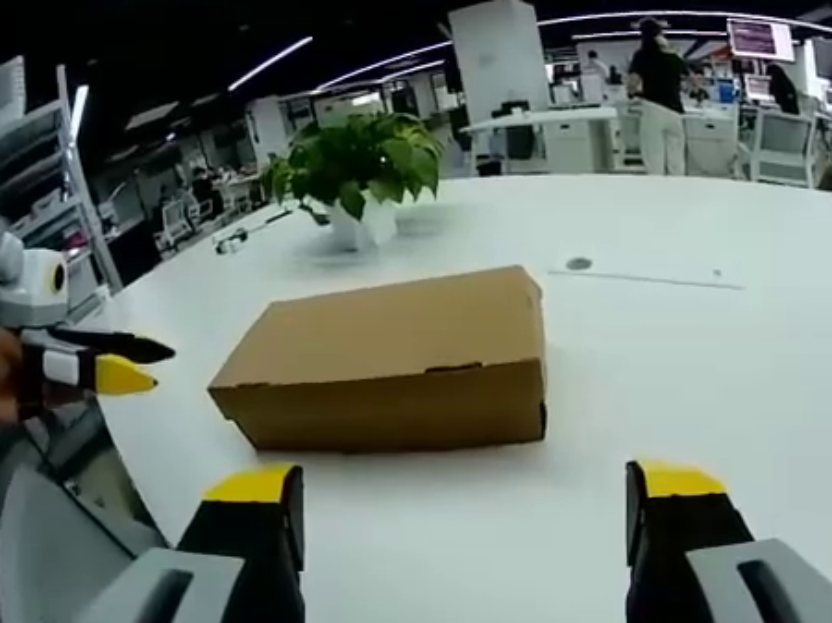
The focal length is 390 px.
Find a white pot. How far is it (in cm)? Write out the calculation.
Position in the image: (363, 235)
Edge pixels: (331, 221), (394, 221)
Span in pixels = 394 - 331 = 63 px
True span ~ 13.5 cm
Distance = focal length * true span / span in pixels = 390 * 13.5 / 63 = 83.6 cm
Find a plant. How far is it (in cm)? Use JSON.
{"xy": [383, 156], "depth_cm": 70.0}
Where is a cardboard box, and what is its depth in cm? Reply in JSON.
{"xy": [420, 365], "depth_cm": 27.7}
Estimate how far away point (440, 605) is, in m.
0.195
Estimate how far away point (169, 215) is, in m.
4.206
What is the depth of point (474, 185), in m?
1.119
